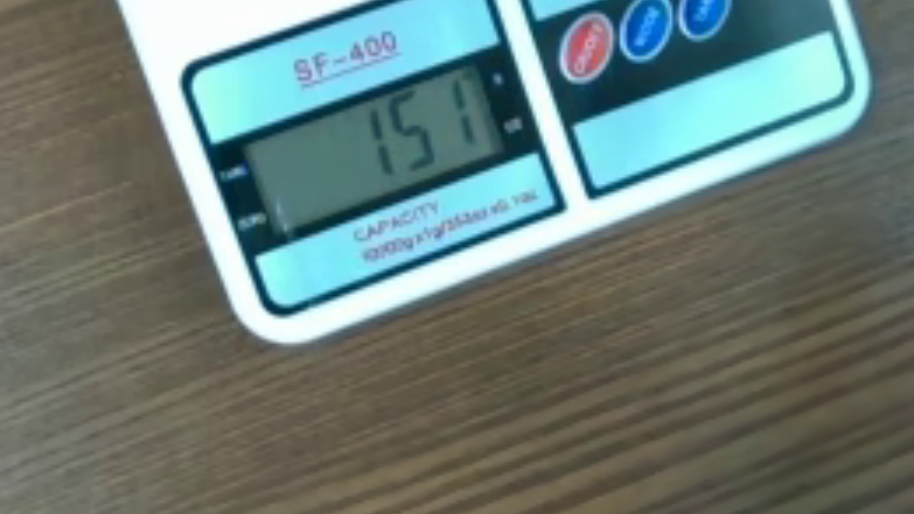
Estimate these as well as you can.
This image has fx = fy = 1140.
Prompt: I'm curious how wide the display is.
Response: 0.020 m

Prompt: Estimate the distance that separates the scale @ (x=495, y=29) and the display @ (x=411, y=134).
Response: 0.029 m

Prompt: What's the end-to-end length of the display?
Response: 0.051 m

